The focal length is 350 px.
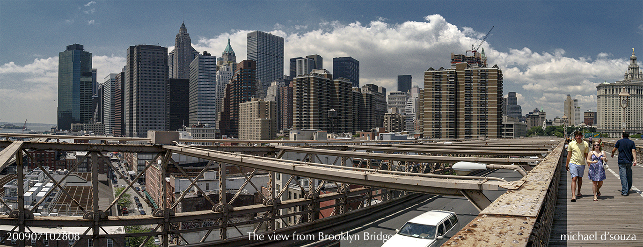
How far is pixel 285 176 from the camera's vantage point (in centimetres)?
3394

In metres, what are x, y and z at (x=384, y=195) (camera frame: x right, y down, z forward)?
(4.25, 4.88, 23.72)

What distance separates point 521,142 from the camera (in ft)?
89.8

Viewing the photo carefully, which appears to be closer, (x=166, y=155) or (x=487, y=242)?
(x=487, y=242)

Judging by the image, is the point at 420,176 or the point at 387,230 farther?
the point at 387,230

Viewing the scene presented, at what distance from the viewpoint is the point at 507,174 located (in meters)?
32.8

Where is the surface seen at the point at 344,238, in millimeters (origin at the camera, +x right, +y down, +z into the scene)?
(951, 4815, 14727)

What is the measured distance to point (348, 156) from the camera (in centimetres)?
1384

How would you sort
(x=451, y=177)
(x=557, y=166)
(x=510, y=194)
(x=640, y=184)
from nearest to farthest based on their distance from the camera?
(x=510, y=194)
(x=451, y=177)
(x=557, y=166)
(x=640, y=184)

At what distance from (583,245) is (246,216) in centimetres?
4392

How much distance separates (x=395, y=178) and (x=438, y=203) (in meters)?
15.9

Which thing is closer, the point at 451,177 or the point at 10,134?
the point at 451,177

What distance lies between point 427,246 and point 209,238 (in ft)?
120

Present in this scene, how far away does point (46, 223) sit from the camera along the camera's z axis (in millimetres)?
12719

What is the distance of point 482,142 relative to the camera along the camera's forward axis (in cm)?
2838

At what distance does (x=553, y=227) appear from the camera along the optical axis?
6.04m

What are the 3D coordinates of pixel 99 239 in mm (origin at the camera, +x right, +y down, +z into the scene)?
(-8119, 4261, 12875)

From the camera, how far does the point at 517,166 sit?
27.5ft

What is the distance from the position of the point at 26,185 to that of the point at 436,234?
56536 mm

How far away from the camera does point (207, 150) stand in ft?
42.5

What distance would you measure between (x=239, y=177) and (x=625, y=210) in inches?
2088

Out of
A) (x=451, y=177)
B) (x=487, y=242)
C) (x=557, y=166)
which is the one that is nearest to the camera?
(x=487, y=242)

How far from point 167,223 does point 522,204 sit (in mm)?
12823
